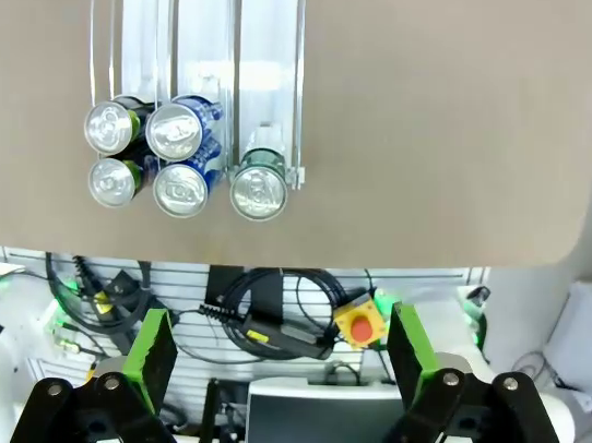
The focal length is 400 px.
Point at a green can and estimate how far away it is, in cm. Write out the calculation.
Location: (259, 186)
Edge pixels: (232, 184), (286, 184)
Size in pixels = 286 − 232 = 54 px
Physical size ≈ 4.9 cm
Distance = focal length × physical size / size in pixels = 400 × 4.9 / 54 = 36.3 cm
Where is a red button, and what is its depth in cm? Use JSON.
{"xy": [360, 328], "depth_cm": 63.2}
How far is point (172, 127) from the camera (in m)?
0.337
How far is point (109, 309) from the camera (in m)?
0.703
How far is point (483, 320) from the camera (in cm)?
73.0
